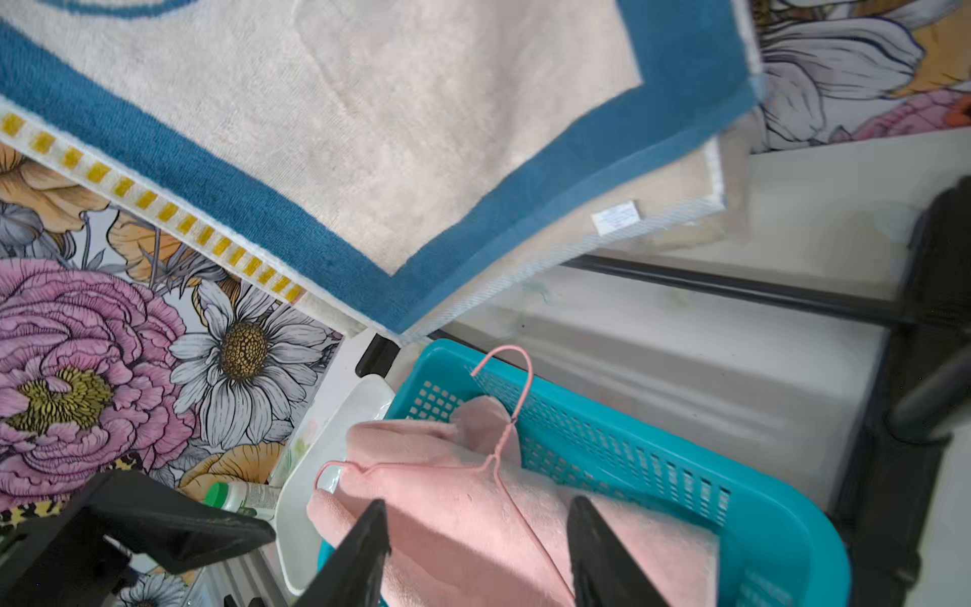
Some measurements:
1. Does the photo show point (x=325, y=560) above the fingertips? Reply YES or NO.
NO
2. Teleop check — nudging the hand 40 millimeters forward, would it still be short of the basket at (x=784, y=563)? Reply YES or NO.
YES
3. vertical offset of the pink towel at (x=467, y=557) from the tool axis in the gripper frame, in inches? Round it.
down 9 inches
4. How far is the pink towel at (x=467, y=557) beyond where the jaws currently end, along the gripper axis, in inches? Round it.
around 5 inches
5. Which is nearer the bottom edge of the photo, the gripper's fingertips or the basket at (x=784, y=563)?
the basket at (x=784, y=563)
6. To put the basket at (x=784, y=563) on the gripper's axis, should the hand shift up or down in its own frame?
down
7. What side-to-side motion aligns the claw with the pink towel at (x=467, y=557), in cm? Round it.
left 1 centimeter
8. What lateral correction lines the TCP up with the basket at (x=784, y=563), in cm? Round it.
right 18 centimeters
